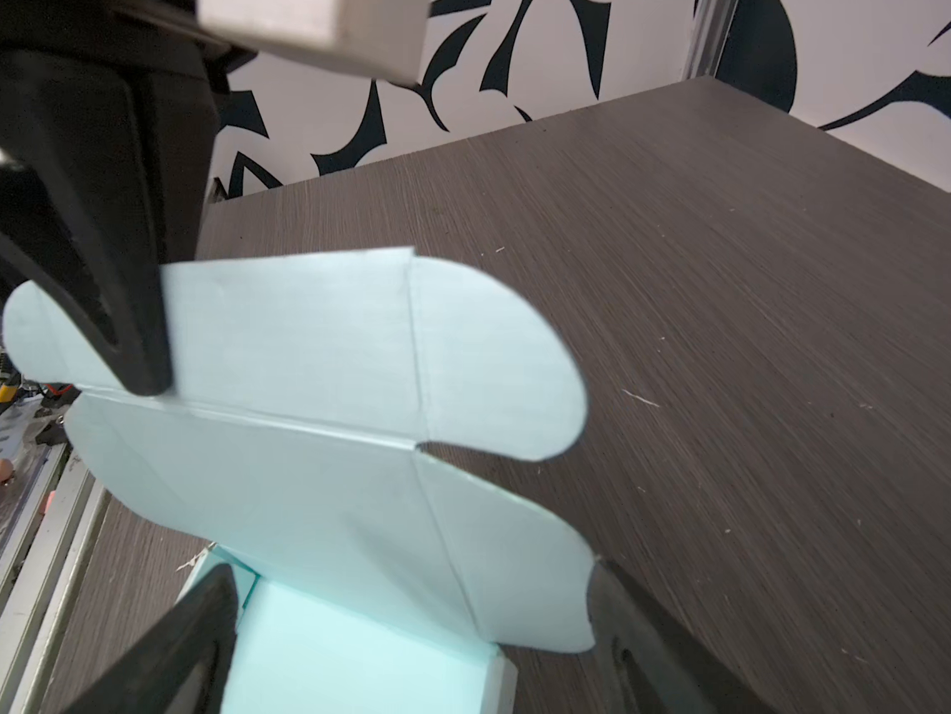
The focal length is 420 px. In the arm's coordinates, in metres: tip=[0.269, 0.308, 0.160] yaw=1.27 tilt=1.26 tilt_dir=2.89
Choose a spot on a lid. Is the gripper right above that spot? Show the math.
Lid: at (298, 366)
Where the gripper would land: (455, 691)
Gap right in the image: about -0.023 m
Gap up in the image: about 0.037 m
Image right, in the arm's axes = (cos(yaw), sin(yaw)) = (cos(1.27), sin(1.27)) = (0.296, 0.955)
Image up, in the arm's axes = (-sin(yaw), cos(yaw)) = (-0.955, 0.296)
Move = gap right * image right + gap up * image up = -0.023 * (0.296, 0.955) + 0.037 * (-0.955, 0.296) = (-0.042, -0.011) m
Goal = tip + move = (0.269, 0.308) + (-0.042, -0.011) = (0.227, 0.297) m
Distance to move = sqrt((-0.042)^2 + (-0.011)^2) = 0.043 m
Lined up (within 0.02 m)? 0.043 >= 0.02, so no
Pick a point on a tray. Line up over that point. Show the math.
Tray: at (356, 666)
Where the gripper would land: (455, 691)
Gap right in the image: about -0.048 m
Gap up in the image: about 0.011 m
Image right, in the arm's axes = (cos(yaw), sin(yaw)) = (cos(1.27), sin(1.27)) = (0.296, 0.955)
Image up, in the arm's axes = (-sin(yaw), cos(yaw)) = (-0.955, 0.296)
Move = gap right * image right + gap up * image up = -0.048 * (0.296, 0.955) + 0.011 * (-0.955, 0.296) = (-0.025, -0.043) m
Goal = tip + move = (0.269, 0.308) + (-0.025, -0.043) = (0.244, 0.265) m
Distance to move = sqrt((-0.025)^2 + (-0.043)^2) = 0.050 m
Lined up before moving (within 0.02 m)? 0.050 >= 0.02, so no
